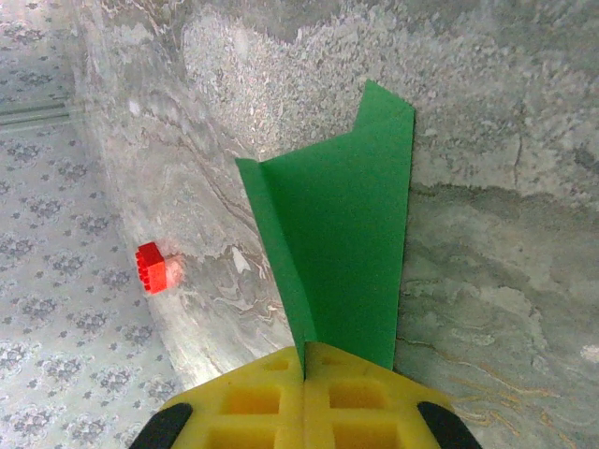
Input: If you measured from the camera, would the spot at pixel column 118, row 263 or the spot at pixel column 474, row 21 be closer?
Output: the spot at pixel column 474, row 21
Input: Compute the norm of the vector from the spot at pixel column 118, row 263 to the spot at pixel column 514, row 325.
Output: 0.736 m
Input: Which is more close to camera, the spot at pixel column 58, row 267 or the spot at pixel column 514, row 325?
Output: the spot at pixel column 514, row 325
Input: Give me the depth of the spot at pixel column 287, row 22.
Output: 0.124 m
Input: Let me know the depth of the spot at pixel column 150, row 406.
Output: 0.671 m
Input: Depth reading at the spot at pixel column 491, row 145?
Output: 0.083 m
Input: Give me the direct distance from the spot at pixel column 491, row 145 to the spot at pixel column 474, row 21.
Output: 0.027 m
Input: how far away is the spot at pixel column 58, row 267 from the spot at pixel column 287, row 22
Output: 0.702 m
